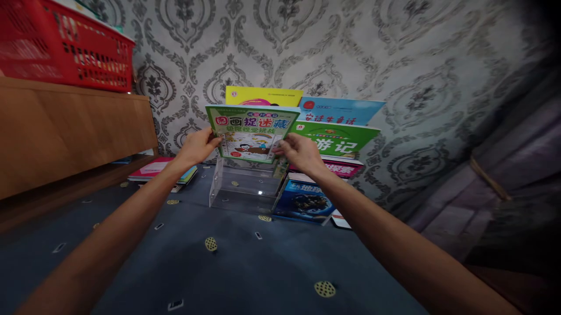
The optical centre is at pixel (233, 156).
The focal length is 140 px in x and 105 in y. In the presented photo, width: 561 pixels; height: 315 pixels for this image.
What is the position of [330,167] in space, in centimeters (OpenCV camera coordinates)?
(23.6, 3.5, 33.6)

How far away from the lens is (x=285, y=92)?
319mm

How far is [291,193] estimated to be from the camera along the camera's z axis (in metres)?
0.365

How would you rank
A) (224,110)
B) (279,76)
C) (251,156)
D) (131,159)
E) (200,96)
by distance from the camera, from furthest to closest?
(131,159) > (200,96) > (279,76) > (251,156) > (224,110)

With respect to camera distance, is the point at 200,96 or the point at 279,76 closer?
the point at 279,76

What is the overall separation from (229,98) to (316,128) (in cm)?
23.4

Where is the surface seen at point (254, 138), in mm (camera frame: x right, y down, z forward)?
(49, -59, 331)

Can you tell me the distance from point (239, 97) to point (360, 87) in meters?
0.497

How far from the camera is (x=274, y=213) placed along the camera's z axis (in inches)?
16.91

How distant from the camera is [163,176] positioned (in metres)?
0.245

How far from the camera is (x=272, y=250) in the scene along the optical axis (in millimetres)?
333

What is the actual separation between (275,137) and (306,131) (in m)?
0.081

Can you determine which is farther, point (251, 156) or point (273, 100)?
point (251, 156)

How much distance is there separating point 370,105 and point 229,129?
1.036 ft

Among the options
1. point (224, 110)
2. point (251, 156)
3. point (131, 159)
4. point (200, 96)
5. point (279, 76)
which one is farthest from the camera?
point (131, 159)

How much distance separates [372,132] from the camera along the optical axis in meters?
0.296

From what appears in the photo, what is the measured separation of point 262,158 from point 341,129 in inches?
8.01

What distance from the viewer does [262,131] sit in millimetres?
299

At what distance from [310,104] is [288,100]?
5.1cm

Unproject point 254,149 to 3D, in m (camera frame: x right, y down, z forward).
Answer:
(0.056, -0.027, 0.379)

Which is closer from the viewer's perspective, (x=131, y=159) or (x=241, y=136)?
(x=241, y=136)

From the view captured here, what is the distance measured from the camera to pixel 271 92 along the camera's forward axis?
32.4 cm

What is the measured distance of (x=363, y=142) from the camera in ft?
1.045
